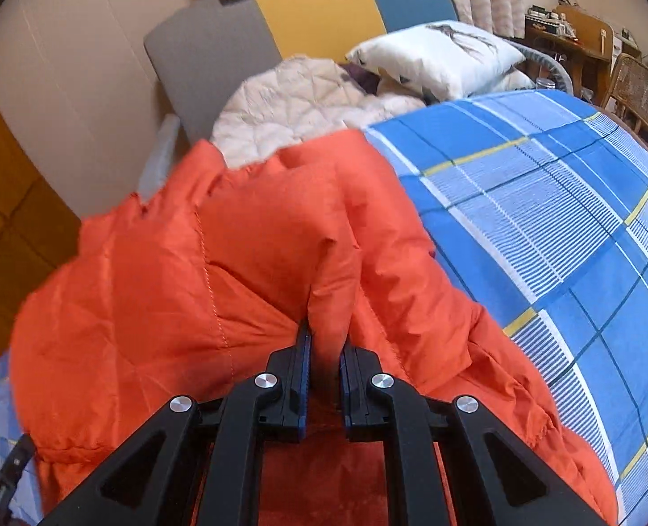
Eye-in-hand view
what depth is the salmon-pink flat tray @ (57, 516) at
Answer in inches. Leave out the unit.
no salmon-pink flat tray in this image
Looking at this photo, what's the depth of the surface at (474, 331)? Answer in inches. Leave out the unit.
4.8
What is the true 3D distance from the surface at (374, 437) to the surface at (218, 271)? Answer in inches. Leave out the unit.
3.7
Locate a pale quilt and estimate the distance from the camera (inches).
(297, 96), 24.8 in
